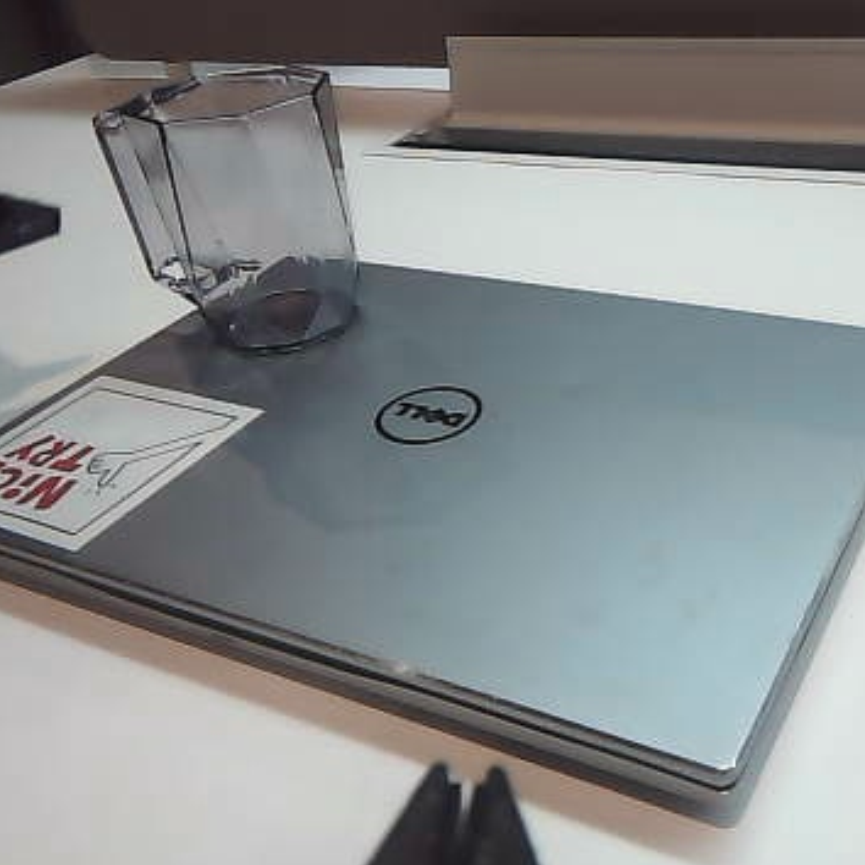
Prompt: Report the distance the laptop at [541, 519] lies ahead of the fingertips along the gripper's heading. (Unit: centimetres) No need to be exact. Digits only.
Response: 21

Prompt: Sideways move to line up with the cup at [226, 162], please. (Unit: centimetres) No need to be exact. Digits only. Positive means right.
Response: -14

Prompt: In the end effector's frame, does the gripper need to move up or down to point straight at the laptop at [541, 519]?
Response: down

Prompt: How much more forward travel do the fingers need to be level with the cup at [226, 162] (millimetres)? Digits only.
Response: 352

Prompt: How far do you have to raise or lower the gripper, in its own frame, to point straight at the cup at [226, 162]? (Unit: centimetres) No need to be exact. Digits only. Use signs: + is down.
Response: 7

